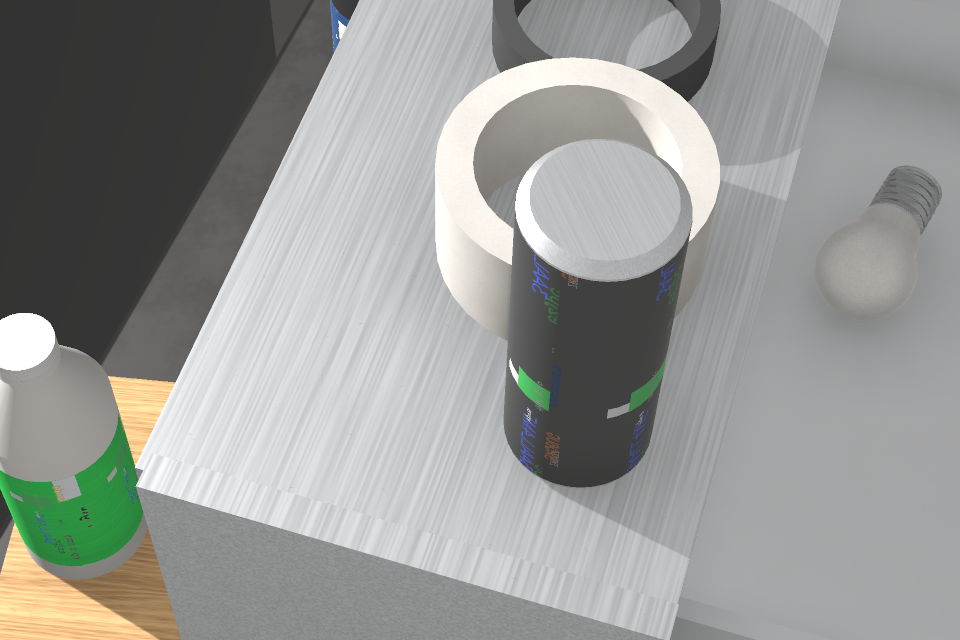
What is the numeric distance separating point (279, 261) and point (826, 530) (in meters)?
0.241

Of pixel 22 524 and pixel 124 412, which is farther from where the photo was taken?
pixel 124 412

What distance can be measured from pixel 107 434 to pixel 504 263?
274mm

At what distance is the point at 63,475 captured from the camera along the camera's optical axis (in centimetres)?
80.9

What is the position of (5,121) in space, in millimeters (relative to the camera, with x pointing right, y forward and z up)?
(-385, 1442, 161)

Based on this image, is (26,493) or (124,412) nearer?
(26,493)

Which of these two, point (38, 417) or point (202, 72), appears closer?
point (38, 417)

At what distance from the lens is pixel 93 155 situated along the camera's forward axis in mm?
1624

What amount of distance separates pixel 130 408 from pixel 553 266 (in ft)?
1.586

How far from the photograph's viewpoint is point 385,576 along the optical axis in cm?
61.9

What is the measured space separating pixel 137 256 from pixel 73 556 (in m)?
0.954

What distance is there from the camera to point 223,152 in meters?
1.051

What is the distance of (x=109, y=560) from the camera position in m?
0.888

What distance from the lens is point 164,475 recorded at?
2.048 feet

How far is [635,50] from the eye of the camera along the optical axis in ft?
2.431

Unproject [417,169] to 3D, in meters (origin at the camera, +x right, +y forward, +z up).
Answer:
(-0.025, 0.704, 0.060)

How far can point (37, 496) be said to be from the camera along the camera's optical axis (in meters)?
0.822
